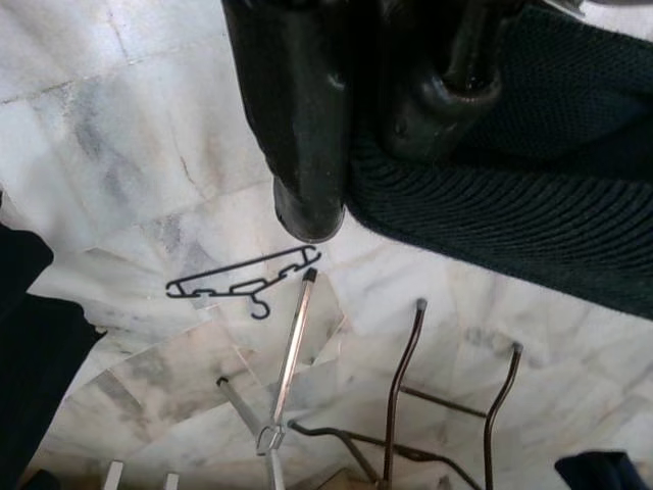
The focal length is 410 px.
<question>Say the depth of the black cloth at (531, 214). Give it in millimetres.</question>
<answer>Roughly 64 mm from the viewpoint.</answer>
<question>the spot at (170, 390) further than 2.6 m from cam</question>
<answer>No</answer>
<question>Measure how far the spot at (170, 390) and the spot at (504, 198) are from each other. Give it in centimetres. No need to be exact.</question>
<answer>They're about 122 cm apart.</answer>
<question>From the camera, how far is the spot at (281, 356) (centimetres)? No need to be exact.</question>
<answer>About 110 cm from the camera.</answer>
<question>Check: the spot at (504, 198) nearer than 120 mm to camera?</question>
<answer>Yes</answer>
